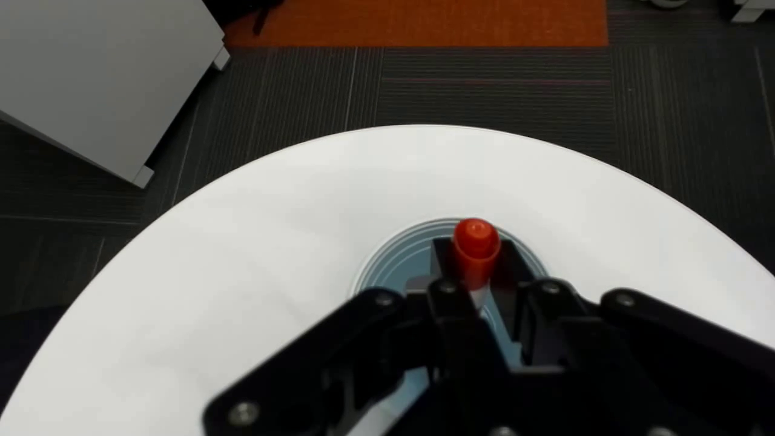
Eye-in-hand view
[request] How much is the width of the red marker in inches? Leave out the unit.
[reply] 0.5
